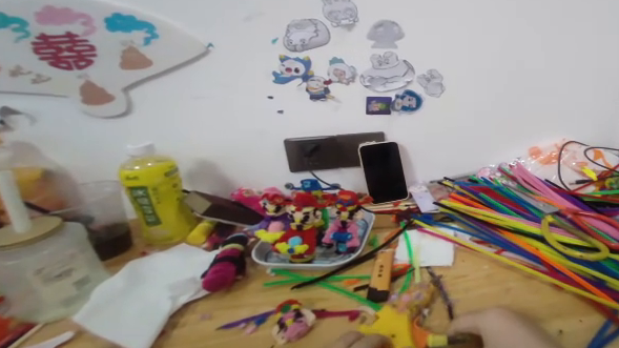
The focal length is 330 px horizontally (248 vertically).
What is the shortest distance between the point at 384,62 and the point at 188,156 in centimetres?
39.0

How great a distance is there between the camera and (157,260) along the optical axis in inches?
23.55

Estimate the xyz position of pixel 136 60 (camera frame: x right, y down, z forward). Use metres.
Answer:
(-0.241, -0.224, 0.578)

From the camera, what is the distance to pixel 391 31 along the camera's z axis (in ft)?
1.605

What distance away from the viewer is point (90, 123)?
658 mm

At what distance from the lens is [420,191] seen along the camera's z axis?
24.65 inches

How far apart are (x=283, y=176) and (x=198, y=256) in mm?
189

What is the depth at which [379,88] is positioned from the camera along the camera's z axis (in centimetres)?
55.4

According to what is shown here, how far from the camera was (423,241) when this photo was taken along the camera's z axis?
1.656ft

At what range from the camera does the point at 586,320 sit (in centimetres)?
34.0

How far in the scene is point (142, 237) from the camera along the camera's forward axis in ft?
2.257

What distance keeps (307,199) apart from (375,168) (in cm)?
17.2

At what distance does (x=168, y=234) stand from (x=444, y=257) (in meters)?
0.419

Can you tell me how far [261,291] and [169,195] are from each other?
0.774ft

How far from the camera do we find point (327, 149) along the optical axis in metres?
0.629

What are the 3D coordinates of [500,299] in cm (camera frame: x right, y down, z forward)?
(22.0, 20.0, 40.1)

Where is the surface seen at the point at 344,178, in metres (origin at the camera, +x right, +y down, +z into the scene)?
(0.068, 0.014, 0.701)
